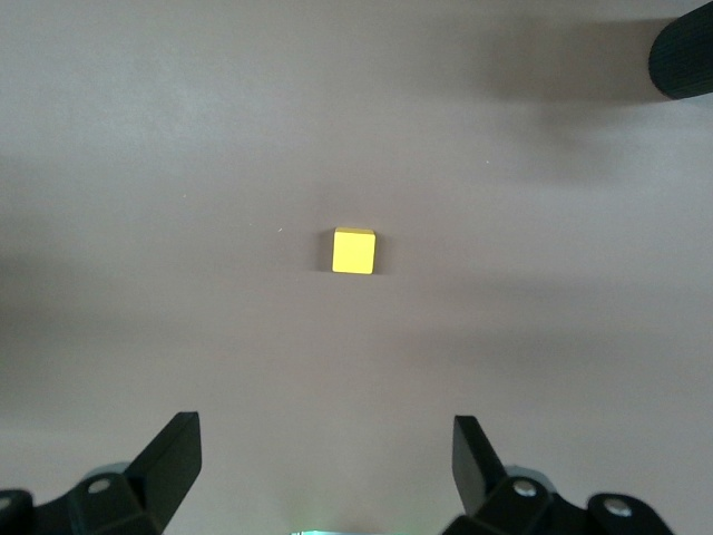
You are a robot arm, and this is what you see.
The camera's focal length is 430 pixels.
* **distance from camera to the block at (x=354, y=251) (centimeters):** 53.7
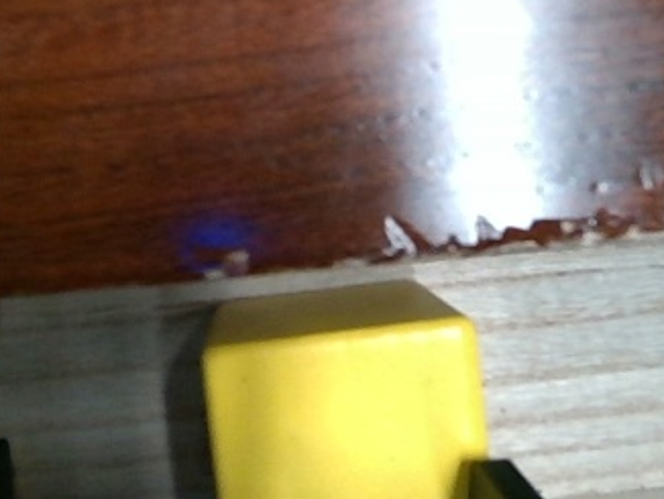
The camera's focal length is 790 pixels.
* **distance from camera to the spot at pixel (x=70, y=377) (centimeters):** 18.9
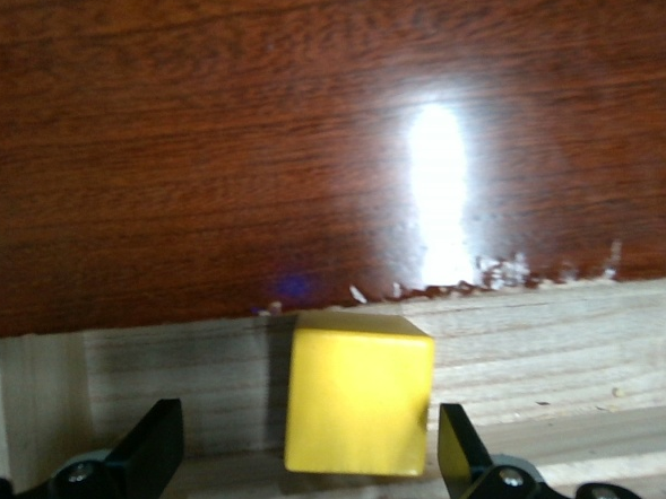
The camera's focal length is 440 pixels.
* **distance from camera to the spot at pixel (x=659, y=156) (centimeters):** 11.5
